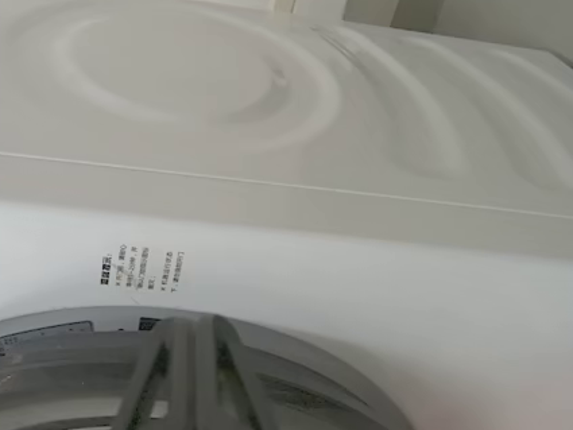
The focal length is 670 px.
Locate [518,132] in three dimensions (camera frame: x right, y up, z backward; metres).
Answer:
(0.180, 0.066, -0.562)

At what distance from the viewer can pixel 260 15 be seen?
2.305 feet

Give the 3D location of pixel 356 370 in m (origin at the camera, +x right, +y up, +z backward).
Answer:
(0.044, -0.102, -0.446)

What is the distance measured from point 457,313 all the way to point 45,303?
0.255m

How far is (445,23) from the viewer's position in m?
1.054

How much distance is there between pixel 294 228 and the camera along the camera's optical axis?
388mm

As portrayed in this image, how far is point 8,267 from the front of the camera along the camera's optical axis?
0.366 metres

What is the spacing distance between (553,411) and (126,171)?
0.345 metres

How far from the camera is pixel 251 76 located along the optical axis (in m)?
0.563

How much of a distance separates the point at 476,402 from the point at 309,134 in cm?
22.1

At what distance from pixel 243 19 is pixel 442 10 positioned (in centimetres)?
48.1

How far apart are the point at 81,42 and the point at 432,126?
0.981ft

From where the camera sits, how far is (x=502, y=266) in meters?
0.417

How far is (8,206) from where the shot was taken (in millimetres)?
349

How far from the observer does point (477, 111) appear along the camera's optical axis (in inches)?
23.10

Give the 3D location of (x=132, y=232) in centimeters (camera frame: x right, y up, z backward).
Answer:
(-8.8, -1.0, -36.7)

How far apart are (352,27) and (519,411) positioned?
1.396 feet

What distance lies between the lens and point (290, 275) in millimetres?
399
